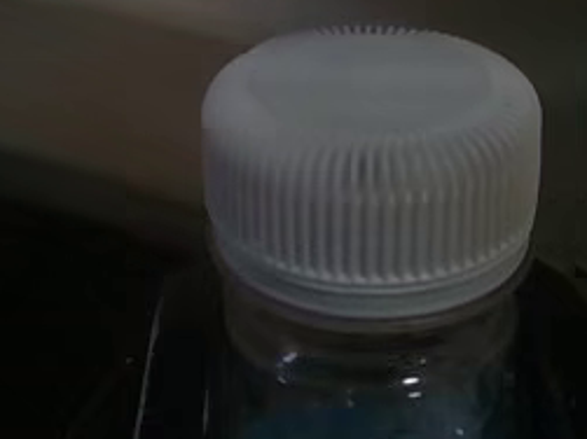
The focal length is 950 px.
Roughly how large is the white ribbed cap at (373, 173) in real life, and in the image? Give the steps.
True size ~ 2.7 cm
Edges: (204, 173), (539, 173)
Apparent size = 539 - 204 = 335 px
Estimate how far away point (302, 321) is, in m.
0.072
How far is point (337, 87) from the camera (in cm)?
7.8
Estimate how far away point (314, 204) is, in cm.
6.8
